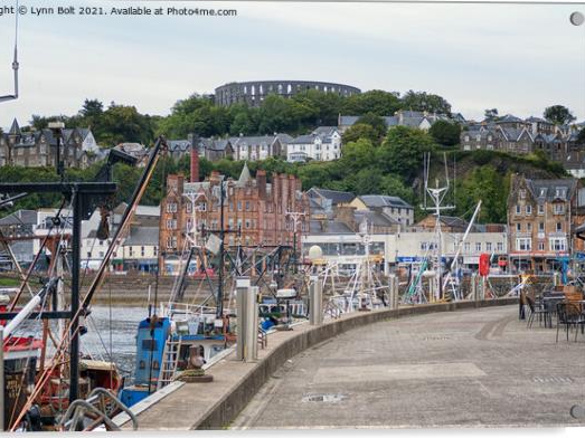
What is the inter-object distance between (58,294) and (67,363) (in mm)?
1145

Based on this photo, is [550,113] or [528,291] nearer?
[550,113]

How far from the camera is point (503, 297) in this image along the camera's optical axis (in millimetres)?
36402

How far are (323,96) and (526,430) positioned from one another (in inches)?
206

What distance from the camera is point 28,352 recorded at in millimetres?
15234

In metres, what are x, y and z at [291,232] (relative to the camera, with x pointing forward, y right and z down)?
(31.52, -0.03, 0.41)

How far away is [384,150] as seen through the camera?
17.4 metres

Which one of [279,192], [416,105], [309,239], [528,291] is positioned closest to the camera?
[416,105]

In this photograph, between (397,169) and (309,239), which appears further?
(309,239)

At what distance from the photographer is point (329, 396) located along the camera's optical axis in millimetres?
12365

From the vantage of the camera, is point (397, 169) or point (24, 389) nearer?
point (24, 389)

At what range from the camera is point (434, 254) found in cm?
3938

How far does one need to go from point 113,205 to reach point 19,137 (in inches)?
62.4

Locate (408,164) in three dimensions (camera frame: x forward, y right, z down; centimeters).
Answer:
(1882, 201, -94)

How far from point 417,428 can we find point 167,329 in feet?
49.2

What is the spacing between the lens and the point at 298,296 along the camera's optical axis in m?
38.7

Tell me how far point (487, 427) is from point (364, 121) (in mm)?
6511

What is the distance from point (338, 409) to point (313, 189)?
1050cm

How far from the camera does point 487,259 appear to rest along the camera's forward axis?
98.9 feet

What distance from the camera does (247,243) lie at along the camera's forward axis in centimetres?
3355

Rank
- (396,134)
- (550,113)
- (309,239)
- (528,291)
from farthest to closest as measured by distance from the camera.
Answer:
(309,239) > (528,291) > (396,134) > (550,113)

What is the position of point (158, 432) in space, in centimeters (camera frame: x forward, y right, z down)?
(994, -123, 196)

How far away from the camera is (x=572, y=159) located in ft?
41.0
